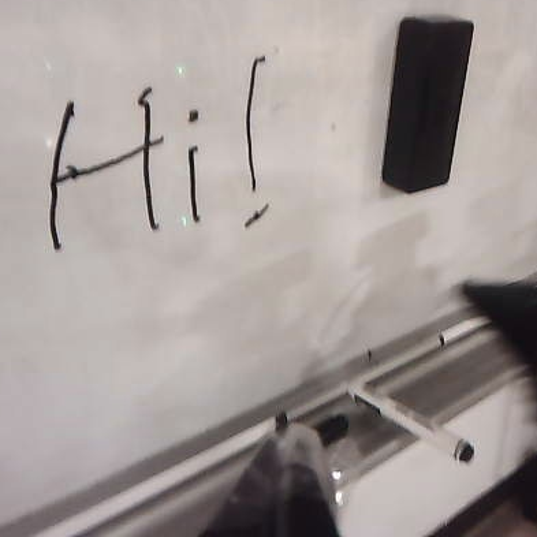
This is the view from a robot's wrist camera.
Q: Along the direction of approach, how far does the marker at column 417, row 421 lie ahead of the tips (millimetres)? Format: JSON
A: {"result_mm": 290}
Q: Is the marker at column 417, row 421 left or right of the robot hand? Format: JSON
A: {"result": "right"}
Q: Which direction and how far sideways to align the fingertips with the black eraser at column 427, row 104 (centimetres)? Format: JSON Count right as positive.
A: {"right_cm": 6.6}
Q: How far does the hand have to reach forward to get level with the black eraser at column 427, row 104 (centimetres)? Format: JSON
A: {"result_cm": 34.7}
